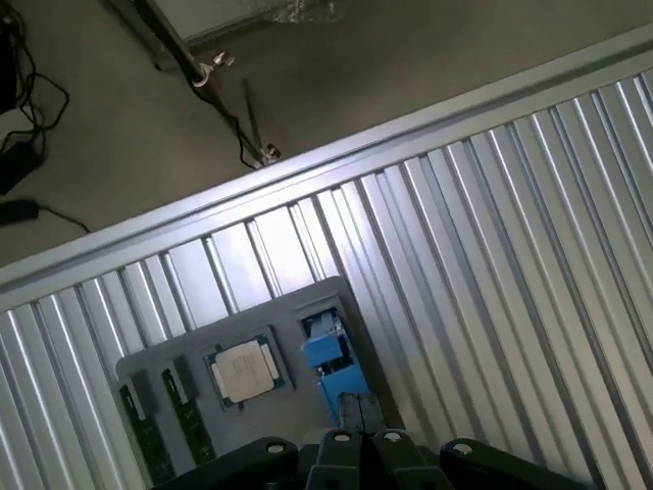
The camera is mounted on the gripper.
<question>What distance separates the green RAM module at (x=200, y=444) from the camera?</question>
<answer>0.32 m</answer>
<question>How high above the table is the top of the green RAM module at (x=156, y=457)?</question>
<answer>0.03 m</answer>
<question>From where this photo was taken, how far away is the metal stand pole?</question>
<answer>0.42 m</answer>
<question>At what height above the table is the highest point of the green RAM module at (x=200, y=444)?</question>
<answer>0.03 m</answer>
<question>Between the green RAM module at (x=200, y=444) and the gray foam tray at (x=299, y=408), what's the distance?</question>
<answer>0.08 m</answer>
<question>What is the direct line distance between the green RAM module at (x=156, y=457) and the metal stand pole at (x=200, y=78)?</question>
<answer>0.36 m</answer>
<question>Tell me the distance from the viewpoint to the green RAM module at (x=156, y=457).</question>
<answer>0.32 m</answer>
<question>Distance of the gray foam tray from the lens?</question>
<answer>0.33 m</answer>
